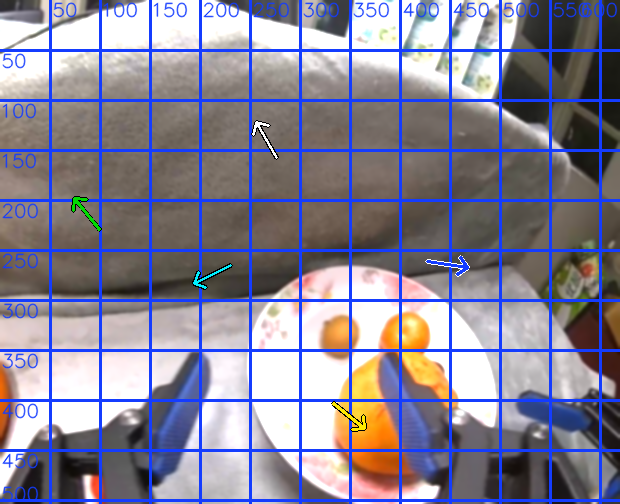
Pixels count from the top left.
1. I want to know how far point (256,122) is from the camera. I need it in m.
Roughly 0.144 metres.
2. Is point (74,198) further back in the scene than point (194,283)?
No.
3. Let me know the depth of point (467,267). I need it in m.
Roughly 0.335 metres.
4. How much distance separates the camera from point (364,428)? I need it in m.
Roughly 0.128 metres.
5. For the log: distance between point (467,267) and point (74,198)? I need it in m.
Roughly 0.383 metres.
